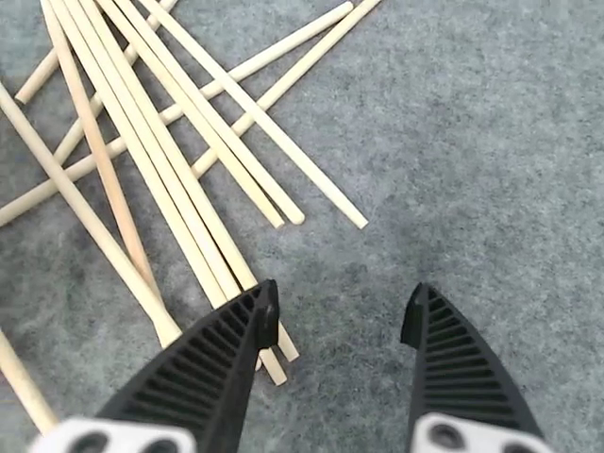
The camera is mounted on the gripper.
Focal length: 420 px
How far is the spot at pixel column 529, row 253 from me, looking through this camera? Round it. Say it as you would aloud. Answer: Seventeen centimetres
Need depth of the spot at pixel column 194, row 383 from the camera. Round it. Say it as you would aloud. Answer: Nine centimetres
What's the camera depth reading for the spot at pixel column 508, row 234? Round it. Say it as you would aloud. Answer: Eighteen centimetres
